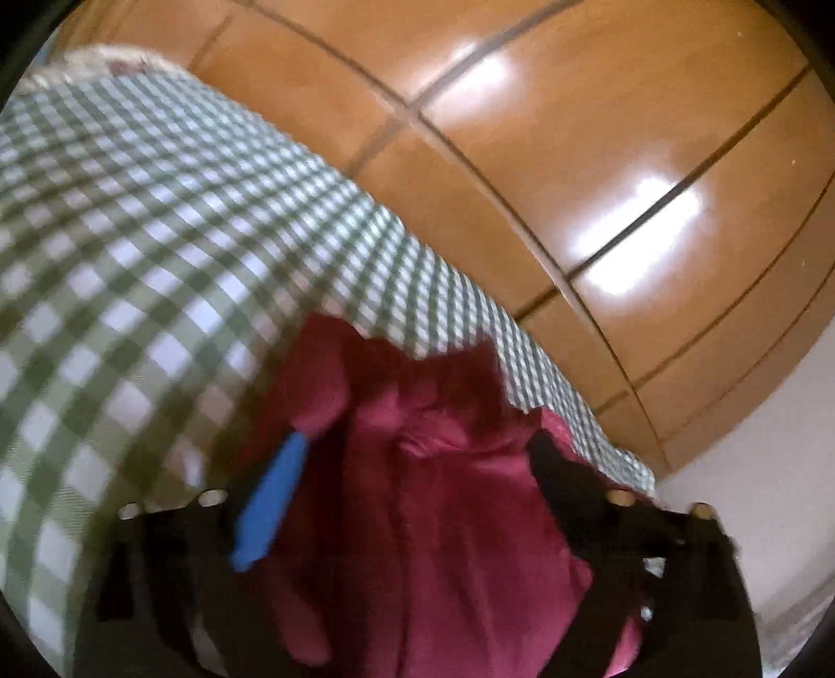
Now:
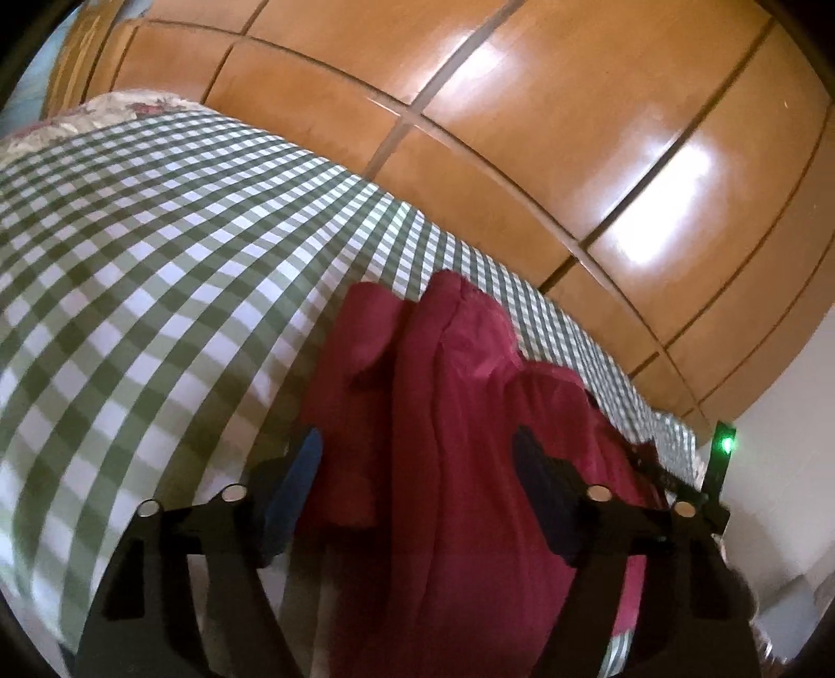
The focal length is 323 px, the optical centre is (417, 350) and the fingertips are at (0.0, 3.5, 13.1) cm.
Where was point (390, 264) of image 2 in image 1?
[361, 282]
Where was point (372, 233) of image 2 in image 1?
[345, 243]
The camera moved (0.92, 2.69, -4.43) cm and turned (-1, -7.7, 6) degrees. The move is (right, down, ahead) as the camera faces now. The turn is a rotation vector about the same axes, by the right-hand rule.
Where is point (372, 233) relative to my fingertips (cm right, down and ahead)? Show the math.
Match in image 1: (345, 243)
Lens distortion: too large to triangulate
Depth: about 33.5 cm
Right of the camera: about -4.9 cm
Down from the camera: about -12.8 cm
From the fingertips = (right, down, depth) - fingertips = (-4.9, -12.8, 33.5) - (0.0, 3.5, 13.1) = (-4.9, -16.3, 20.4) cm
Between the fingers? no
